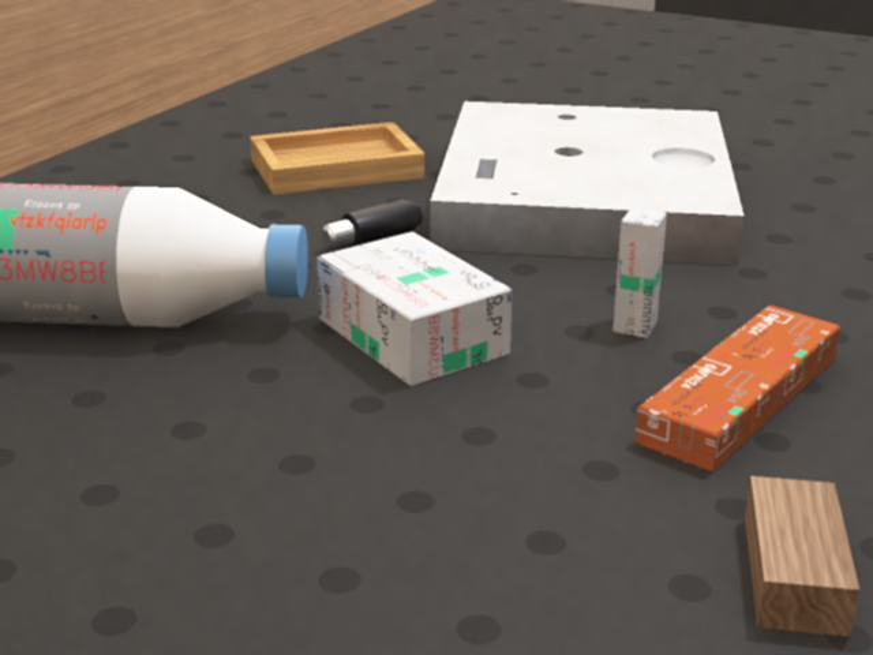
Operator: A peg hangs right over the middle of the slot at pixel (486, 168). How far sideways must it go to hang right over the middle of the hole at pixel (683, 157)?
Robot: 104 millimetres
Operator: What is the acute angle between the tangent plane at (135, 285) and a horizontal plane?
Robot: 90 degrees
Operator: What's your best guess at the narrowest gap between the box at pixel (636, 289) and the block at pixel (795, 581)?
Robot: 129 millimetres
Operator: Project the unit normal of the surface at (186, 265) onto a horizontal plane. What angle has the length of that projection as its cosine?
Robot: 16 degrees
